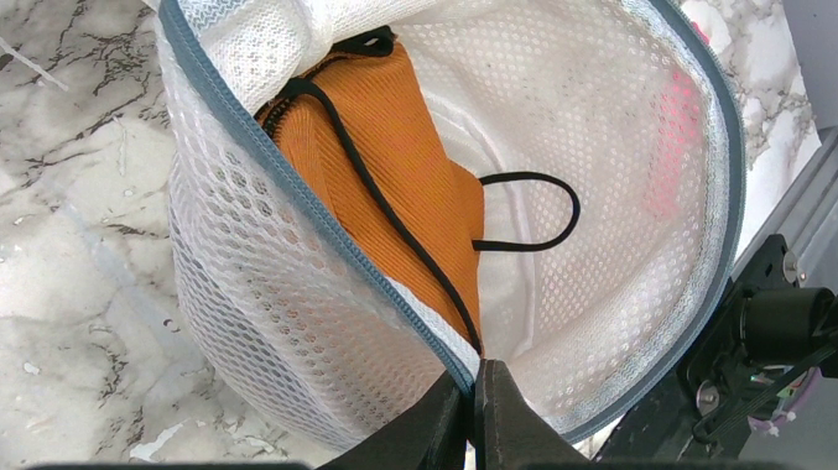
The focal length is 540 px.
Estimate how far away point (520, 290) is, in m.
0.260
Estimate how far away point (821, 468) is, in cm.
56.0
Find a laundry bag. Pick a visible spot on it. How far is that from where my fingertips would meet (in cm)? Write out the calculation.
Where the fingertips would meet: at (473, 370), depth ≈ 14.9 cm
Laundry bag: at (573, 87), depth ≈ 20.8 cm
Forward = object depth - fingertip depth = 20.8 - 14.9 = 5.9 cm
Right of the fingertips ≈ 3.6 cm
Down from the fingertips ≈ -10.3 cm
Total distance = √(forward² + right² + down²) = √(5.9² + 3.6² + (-10.3)²) = 12.4 cm
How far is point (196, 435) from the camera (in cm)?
19.8
